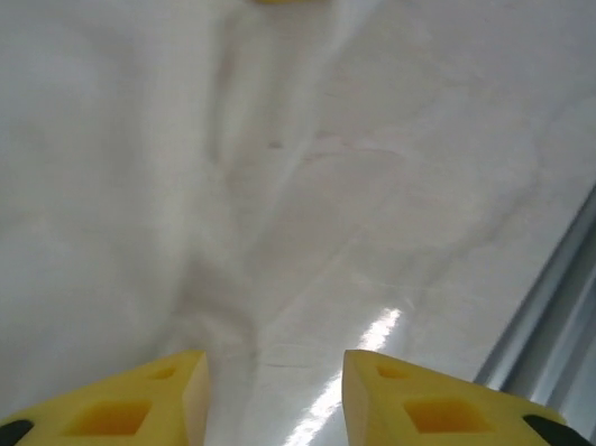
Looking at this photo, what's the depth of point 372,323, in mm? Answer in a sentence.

Point 372,323 lies at roughly 210 mm from the camera.

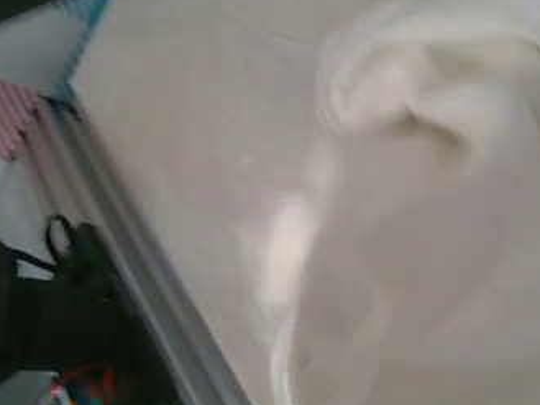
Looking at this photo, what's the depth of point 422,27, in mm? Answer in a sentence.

Point 422,27 lies at roughly 203 mm from the camera.

